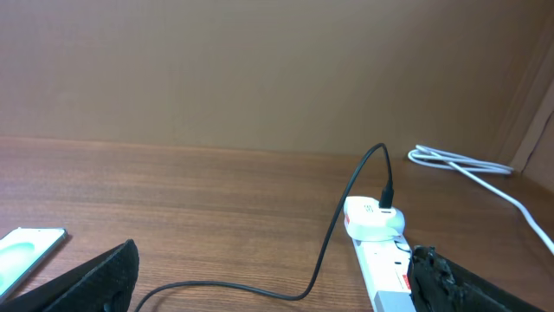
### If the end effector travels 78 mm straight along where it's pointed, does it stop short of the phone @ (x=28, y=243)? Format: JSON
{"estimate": true}

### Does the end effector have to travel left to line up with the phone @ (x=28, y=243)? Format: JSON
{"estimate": true}

